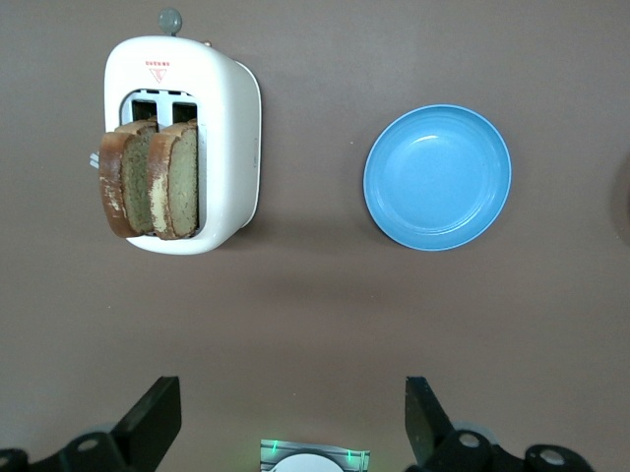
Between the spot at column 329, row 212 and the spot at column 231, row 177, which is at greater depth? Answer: the spot at column 329, row 212
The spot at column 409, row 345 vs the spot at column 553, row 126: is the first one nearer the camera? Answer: nope
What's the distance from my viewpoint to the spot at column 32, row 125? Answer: about 0.550 metres
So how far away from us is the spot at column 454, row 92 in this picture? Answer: about 0.508 metres
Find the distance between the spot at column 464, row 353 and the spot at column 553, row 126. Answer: about 0.360 metres
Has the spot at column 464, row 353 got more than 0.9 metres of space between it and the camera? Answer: nope
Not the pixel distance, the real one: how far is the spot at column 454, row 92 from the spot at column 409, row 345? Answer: about 0.383 metres
